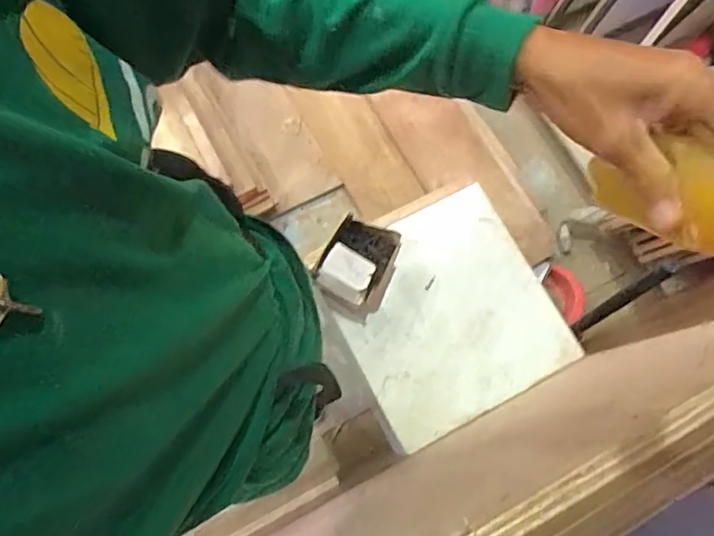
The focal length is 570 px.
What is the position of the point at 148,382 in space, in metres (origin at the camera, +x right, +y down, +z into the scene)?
(-0.102, 0.056, 0.279)

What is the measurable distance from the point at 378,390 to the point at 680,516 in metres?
0.466

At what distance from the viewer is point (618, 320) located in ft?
4.347

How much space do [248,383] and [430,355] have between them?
1.940ft

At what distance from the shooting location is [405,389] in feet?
3.101

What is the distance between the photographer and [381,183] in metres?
1.526

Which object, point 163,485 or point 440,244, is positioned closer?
point 163,485

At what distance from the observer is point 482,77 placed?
1.170 ft

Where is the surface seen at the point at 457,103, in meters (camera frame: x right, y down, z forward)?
(0.264, -0.432, 1.500)

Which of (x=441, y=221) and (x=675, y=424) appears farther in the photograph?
(x=441, y=221)

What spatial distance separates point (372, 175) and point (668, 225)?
1.244m

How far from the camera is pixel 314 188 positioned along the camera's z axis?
1.538 m

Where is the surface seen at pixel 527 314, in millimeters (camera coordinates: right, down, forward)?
(286, 78, 958)

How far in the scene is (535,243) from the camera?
4.892 ft

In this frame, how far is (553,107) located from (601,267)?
1370mm

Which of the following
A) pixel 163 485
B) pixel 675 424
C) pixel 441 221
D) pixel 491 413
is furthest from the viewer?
pixel 441 221

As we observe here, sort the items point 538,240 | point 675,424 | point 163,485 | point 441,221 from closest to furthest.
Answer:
point 163,485, point 675,424, point 441,221, point 538,240

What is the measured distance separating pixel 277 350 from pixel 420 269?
0.555m

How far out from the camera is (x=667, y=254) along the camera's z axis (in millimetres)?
1322

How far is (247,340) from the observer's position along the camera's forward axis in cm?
40.5

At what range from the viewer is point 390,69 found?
372 millimetres

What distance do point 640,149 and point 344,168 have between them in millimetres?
1258

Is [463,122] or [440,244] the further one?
[463,122]
